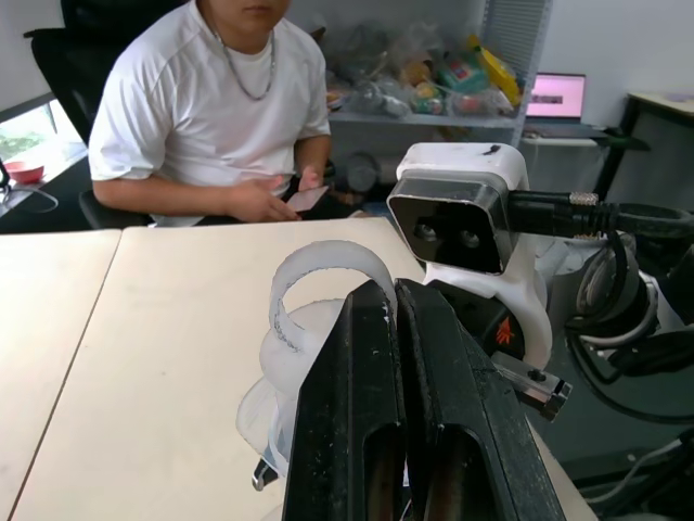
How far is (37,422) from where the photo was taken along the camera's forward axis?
31.5 cm

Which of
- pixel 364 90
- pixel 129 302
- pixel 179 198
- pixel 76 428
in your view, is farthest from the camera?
pixel 364 90

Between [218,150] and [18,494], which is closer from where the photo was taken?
[18,494]

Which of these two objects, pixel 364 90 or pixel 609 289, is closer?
pixel 609 289

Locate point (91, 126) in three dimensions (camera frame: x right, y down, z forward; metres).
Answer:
(-0.617, -0.330, 1.014)

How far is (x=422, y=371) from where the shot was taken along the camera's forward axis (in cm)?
6.6

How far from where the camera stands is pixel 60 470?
0.287 meters

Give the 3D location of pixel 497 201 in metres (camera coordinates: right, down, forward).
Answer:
(0.047, -0.019, 0.133)

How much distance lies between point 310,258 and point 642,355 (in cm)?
28.9

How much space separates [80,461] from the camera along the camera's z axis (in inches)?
11.53

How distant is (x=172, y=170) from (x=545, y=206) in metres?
0.861

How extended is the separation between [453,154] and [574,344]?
221 mm

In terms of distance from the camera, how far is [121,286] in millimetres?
462

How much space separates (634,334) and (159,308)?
0.416 meters

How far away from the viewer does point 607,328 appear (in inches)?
11.11

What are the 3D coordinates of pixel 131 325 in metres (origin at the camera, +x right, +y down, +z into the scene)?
(-0.211, 0.060, 0.413)

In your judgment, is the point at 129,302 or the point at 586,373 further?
the point at 129,302

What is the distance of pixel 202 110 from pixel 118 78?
0.145 metres

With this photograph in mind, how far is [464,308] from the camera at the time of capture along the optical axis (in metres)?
0.161

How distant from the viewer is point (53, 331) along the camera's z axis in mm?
395

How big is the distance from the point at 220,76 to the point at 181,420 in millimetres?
672

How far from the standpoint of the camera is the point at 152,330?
40.8 centimetres

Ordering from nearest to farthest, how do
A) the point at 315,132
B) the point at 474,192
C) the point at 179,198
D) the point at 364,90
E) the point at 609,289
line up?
the point at 474,192
the point at 609,289
the point at 179,198
the point at 315,132
the point at 364,90
